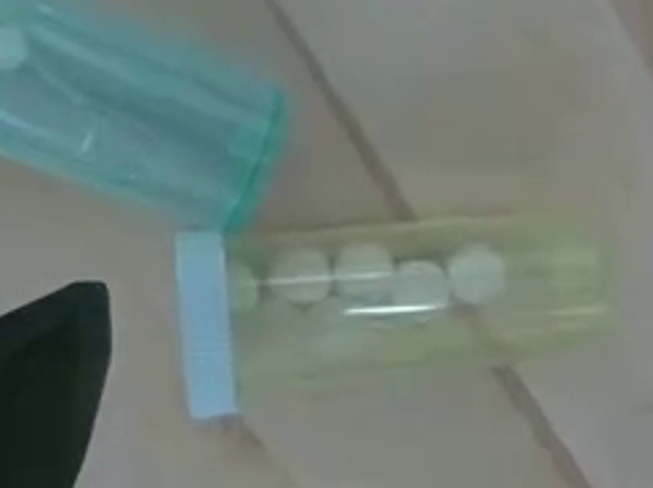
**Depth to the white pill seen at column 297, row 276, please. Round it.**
6in

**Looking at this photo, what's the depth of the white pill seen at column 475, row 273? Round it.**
6in

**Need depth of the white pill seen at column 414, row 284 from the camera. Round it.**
6in

